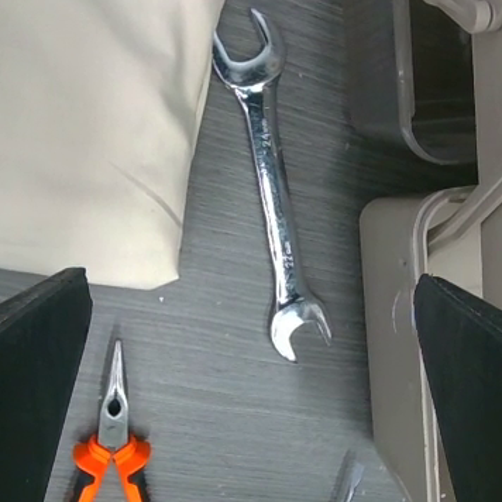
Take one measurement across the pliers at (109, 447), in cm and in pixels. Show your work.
Real span ≈ 4.5 cm
Opposite edges: (75, 447), (150, 447)
Span in pixels = 150 - 75 = 75 px
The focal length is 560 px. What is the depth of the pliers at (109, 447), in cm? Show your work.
Depth = focal length × real span / span in pixels = 560 × 4.5 / 75 = 33.6 cm
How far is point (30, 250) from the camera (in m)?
0.299
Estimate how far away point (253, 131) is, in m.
0.348
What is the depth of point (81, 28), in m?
0.285
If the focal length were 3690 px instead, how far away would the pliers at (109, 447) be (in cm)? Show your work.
Depth = focal length × real span / span in pixels = 3690 × 4.5 / 75 = 221.4 cm
